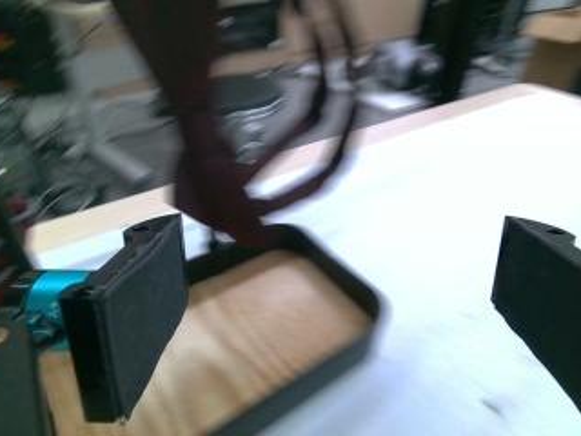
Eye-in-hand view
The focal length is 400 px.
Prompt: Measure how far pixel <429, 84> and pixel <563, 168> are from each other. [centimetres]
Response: Roughly 206.8 centimetres

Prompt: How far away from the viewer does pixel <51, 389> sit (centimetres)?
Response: Roughly 19.0 centimetres

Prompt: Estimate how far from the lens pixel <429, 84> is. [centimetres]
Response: Roughly 225.3 centimetres

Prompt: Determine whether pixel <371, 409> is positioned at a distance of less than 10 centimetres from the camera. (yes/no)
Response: No

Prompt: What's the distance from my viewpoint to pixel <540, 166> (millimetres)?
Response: Roughly 391 millimetres

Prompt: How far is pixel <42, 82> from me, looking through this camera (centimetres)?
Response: Roughly 222.3 centimetres

